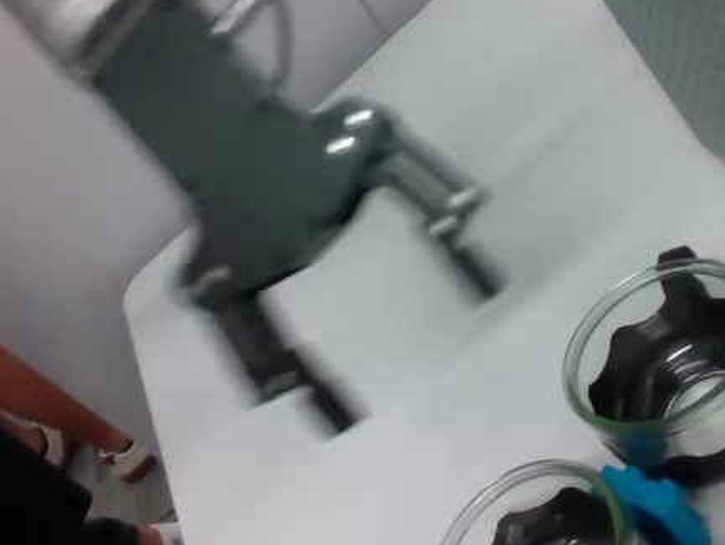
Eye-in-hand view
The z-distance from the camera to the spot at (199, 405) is 0.629 metres.
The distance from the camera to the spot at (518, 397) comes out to 0.453 metres.
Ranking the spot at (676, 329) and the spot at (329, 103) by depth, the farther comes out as the spot at (329, 103).
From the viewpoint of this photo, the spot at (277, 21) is 0.817 metres away.
